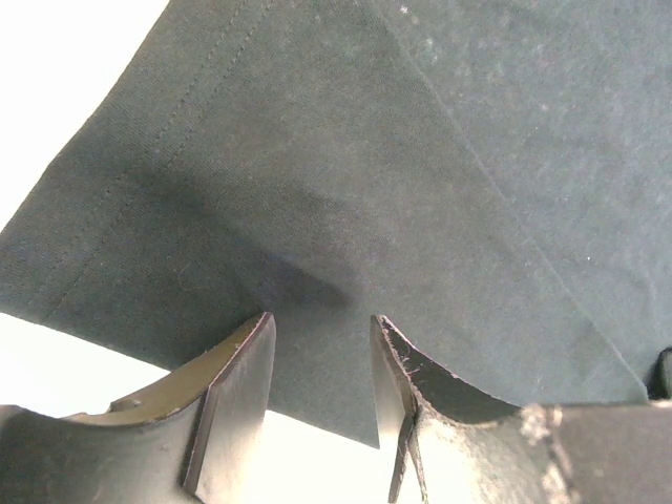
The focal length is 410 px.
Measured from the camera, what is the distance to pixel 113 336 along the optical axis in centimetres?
12.7

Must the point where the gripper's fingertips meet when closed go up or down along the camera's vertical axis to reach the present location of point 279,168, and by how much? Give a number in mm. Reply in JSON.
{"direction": "up", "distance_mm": 52}

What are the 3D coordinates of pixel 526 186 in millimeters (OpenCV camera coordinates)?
(83, -31, 183)

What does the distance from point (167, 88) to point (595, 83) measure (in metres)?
0.177

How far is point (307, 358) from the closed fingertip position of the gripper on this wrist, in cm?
2.2

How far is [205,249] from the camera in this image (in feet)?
0.427

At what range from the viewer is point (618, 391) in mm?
288

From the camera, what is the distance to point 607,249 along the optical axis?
0.749 ft

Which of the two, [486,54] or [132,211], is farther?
[486,54]

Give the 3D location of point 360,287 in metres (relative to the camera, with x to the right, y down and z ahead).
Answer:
(0.007, 0.012, 0.161)

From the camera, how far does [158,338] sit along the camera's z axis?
13.3 cm

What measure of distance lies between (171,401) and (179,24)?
0.095 m

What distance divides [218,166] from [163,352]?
0.210 feet

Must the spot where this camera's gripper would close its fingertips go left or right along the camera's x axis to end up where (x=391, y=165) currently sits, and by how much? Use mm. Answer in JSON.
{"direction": "right", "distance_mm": 26}

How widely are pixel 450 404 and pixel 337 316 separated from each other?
0.091 m

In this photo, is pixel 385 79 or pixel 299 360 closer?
pixel 385 79

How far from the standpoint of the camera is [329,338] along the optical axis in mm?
163

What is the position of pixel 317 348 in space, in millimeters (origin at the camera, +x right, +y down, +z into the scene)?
(-10, 37, 162)

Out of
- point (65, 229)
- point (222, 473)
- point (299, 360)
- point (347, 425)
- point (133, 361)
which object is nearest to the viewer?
point (222, 473)

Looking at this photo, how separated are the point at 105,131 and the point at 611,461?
12.5cm

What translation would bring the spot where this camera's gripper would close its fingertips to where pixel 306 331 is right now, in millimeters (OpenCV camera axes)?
(-6, 5, 9)

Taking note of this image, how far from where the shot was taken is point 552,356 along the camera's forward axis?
9.45 inches

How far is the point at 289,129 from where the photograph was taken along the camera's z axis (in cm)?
12.9

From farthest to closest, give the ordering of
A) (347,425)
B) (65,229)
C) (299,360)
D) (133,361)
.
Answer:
(347,425) → (299,360) → (133,361) → (65,229)

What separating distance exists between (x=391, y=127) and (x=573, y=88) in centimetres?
9.3

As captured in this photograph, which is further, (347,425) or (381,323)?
(347,425)

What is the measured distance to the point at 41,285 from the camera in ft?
0.374
